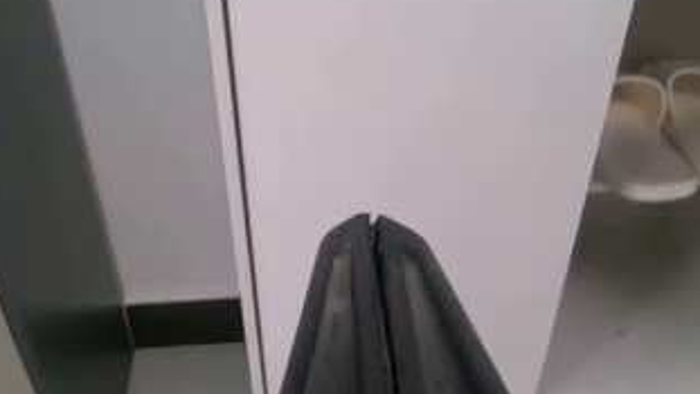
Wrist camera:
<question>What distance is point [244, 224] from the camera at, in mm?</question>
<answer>Approx. 496 millimetres.</answer>
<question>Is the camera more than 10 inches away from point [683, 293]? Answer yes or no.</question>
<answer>Yes.</answer>
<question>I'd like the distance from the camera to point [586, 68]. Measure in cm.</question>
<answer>Approx. 46.9 centimetres.</answer>
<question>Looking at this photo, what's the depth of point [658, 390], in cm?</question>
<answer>Approx. 67.4 centimetres.</answer>
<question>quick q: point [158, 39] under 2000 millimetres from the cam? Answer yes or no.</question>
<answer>Yes.</answer>
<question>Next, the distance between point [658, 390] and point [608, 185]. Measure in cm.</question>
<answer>Approx. 21.9 centimetres.</answer>
